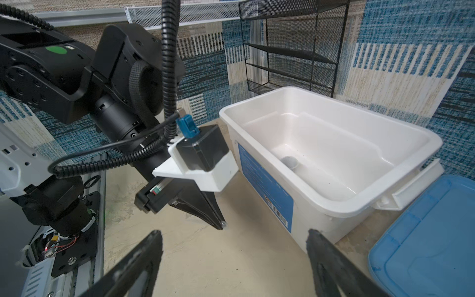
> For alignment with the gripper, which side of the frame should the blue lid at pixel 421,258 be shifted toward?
Left
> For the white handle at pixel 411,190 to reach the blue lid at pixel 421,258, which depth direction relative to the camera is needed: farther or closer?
Farther
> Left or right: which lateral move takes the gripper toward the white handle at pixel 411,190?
Right
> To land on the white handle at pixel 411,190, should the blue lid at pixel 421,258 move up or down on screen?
Up
